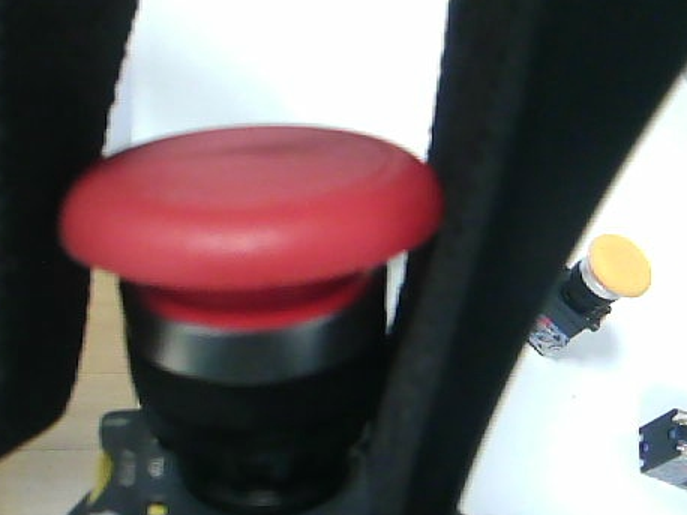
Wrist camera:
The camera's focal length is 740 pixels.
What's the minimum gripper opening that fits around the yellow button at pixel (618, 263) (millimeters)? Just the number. 37
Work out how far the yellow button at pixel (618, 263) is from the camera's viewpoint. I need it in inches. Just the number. 15.6
